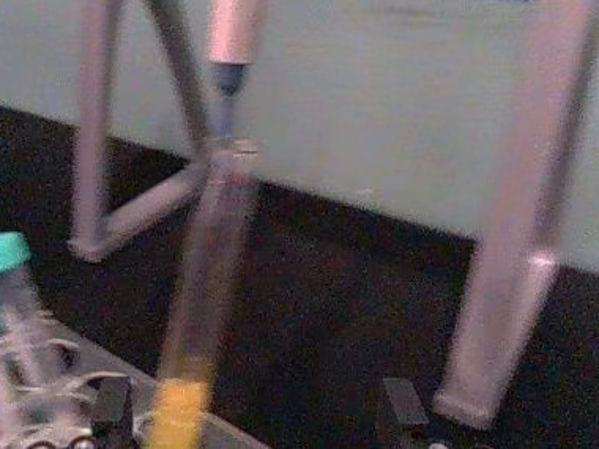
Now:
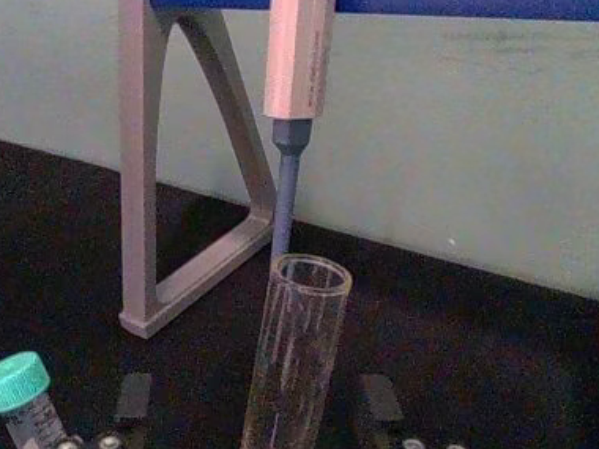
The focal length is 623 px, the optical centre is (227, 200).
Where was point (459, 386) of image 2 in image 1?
[361, 303]
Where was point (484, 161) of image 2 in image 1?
[394, 121]
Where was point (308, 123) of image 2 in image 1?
[244, 69]
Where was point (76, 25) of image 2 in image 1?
out of view
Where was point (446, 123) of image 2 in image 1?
[365, 86]
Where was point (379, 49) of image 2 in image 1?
[310, 19]
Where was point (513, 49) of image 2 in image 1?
[420, 24]
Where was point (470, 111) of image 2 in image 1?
[384, 76]
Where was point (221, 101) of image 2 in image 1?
[170, 56]
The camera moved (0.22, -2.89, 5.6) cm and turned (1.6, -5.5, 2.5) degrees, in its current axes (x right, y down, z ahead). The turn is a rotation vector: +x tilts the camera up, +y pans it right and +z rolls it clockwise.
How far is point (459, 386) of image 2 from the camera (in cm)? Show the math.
Same point in image 1: (361, 303)
Lens distortion: small
Corrected for the turn = (361, 303) rotated by (-1.6, 5.5, -2.5) degrees = (431, 316)
Shift in y = 316 − 386 = -70 px
Pixels from centre = 316 − 200 = 116 px
Depth = (focal length × move down − pixels from centre × move ahead) ÷ shift = (623 × (-2.89) − 116 × 5.6) ÷ (-70) = (-1800.47 − 649.6) ÷ (-70) = -2450.07 ÷ (-70) = 35.0 cm
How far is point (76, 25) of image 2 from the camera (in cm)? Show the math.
Same point in image 1: out of view, so can't triangulate
Estimated depth ≈ 61.2 cm
